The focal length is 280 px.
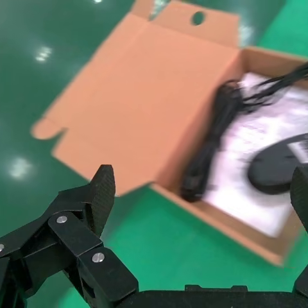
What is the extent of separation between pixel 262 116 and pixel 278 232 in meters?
0.160

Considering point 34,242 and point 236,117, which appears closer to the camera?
point 34,242

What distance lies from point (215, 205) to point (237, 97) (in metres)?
0.161

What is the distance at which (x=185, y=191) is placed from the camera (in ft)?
1.233

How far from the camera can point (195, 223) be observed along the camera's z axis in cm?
36.6

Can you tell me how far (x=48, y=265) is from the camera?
108mm

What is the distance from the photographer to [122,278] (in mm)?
80

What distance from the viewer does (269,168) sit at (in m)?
0.331

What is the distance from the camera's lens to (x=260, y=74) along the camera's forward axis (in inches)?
16.43

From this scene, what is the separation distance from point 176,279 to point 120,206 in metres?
0.137

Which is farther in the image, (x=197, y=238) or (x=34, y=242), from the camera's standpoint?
(x=197, y=238)

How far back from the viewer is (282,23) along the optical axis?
16.36 inches

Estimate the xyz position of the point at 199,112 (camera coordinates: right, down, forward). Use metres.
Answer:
(0.068, -0.060, 0.402)

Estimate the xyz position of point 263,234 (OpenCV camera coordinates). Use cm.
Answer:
(13.3, 9.7, 32.1)

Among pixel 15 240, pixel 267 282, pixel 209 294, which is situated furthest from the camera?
pixel 267 282

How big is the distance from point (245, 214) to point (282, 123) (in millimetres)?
133

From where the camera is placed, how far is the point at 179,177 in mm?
399
